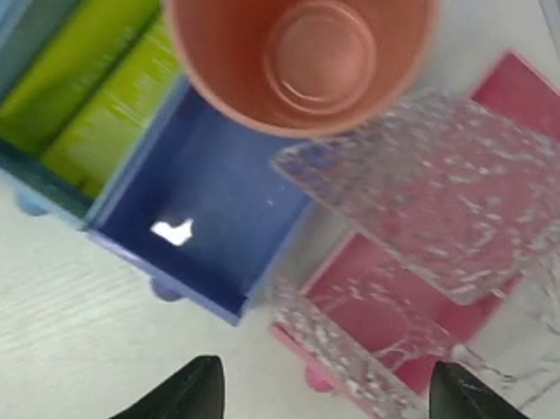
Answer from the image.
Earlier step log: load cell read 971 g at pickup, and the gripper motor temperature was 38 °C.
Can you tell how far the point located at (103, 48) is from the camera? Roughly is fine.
The point located at (103, 48) has a depth from the camera of 33 centimetres.
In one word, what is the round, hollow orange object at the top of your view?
Cup
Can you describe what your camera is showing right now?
I see an orange cup above a blue bin, next to a pink bin with crinkled clear plastic over it and a bin holding bright yellow-green items, all on a pale surface.
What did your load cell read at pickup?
The load cell read 971 g at pickup.
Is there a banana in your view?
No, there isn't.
